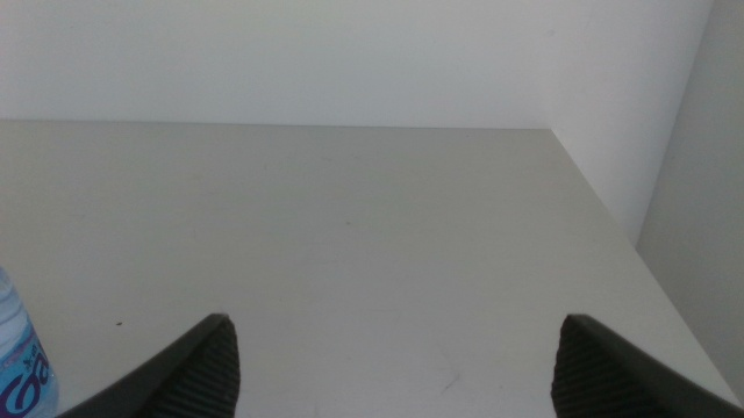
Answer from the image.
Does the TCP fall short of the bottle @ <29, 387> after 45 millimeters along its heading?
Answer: Yes
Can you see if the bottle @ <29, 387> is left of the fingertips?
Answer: Yes
